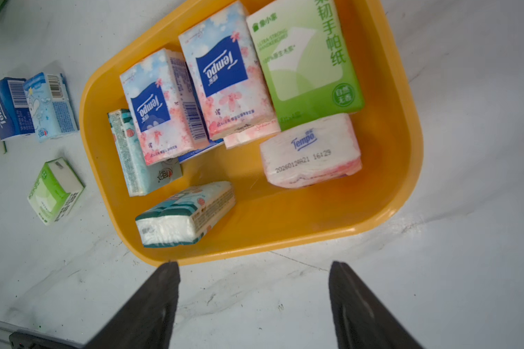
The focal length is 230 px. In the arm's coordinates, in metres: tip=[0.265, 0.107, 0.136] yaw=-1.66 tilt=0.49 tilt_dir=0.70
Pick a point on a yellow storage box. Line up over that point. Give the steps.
Yellow storage box: at (398, 115)
Where the gripper would land: (304, 185)
Gap right in the image ≈ 0.058 m
Gap up in the image ≈ 0.060 m
Image right, in the arm's axes = (cos(yaw), sin(yaw)) = (cos(-1.66), sin(-1.66)) = (-0.089, -0.996)
Image up, in the arm's axes = (-sin(yaw), cos(yaw)) = (0.996, -0.089)
Move = gap right × image right + gap up × image up = 0.058 × (-0.089, -0.996) + 0.060 × (0.996, -0.089) = (0.055, -0.063) m
Goal = tip + move = (0.265, 0.107) + (0.055, -0.063) = (0.320, 0.044) m
Distance to move = √(0.055² + (-0.063)²) = 0.084 m
Lined up before the move (within 0.02 m)? 0.084 ≥ 0.02, so no
